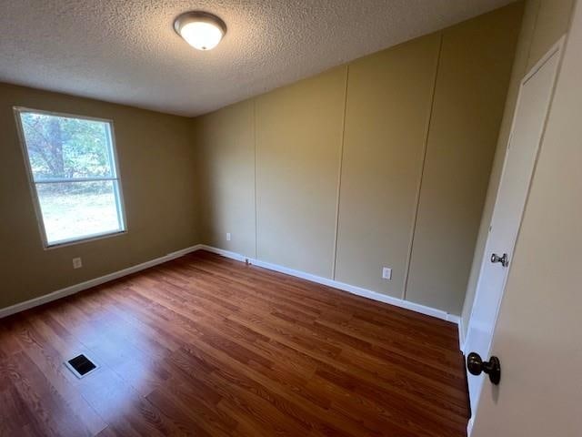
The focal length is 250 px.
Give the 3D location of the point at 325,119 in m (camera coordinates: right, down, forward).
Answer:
(0.37, -1.06, 2.67)

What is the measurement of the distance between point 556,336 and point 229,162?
3515 mm

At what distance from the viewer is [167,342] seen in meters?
2.04

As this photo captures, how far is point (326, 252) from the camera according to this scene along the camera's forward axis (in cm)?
295

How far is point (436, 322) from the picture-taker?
2.35 meters

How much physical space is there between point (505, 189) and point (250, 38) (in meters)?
2.02

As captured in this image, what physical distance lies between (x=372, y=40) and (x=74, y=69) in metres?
2.46

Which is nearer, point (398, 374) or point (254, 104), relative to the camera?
point (398, 374)

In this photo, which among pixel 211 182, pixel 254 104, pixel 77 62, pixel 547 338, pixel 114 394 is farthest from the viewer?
pixel 211 182

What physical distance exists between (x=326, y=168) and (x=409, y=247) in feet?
3.87

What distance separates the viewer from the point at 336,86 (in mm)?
2551

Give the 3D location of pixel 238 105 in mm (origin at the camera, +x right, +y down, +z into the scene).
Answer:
(-682, -1477, 3246)

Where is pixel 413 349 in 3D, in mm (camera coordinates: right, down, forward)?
(990, 1056, 2014)

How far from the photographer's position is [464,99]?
201 cm

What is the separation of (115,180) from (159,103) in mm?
1075

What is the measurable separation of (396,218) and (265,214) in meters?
1.64

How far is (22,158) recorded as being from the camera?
2295mm

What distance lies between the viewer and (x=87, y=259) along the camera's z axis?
2879 millimetres

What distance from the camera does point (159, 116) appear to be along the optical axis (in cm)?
335

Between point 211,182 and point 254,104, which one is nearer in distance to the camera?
point 254,104

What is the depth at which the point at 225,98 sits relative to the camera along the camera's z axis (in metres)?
3.06

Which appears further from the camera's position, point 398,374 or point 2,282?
point 2,282

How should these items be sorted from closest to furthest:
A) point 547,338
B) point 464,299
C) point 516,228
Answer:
point 547,338
point 516,228
point 464,299
